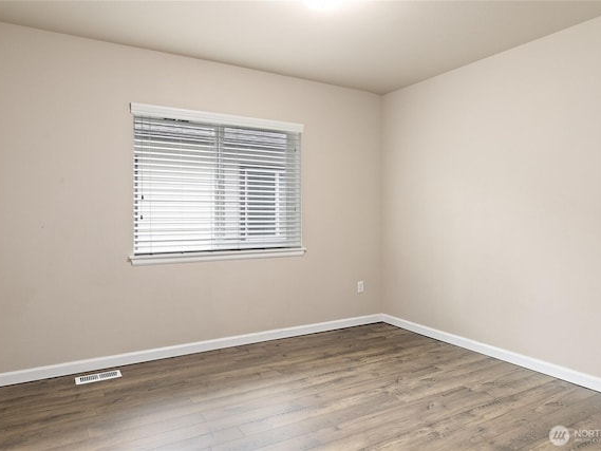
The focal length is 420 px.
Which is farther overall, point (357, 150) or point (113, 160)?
point (357, 150)

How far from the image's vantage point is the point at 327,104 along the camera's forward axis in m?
4.35

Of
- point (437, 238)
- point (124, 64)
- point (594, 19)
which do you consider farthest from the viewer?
point (437, 238)

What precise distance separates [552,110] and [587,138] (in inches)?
13.7

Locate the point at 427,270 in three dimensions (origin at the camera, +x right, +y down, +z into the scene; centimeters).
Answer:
(127, 46, 421)

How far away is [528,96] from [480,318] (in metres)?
1.87

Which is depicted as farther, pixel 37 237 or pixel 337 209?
pixel 337 209

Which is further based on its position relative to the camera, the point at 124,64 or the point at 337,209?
the point at 337,209

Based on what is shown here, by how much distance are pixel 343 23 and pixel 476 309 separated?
8.55ft

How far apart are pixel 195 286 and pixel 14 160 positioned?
5.39ft

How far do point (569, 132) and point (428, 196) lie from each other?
1.42m

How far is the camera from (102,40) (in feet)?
10.8

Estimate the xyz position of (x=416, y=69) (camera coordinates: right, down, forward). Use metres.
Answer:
(1.07, -1.44, 3.87)

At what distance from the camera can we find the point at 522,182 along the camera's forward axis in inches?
130

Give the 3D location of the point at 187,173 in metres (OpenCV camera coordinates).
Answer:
(-0.97, -0.45, 3.65)

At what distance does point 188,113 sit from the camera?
3.61m

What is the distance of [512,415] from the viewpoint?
2.48m

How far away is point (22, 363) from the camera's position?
10.1 feet

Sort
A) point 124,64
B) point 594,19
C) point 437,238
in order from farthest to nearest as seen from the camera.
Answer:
point 437,238, point 124,64, point 594,19

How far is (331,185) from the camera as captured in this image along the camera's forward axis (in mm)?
4385

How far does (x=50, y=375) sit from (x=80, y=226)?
3.65 ft

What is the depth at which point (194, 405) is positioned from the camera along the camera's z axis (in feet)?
8.72

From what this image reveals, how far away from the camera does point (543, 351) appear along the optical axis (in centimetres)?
316
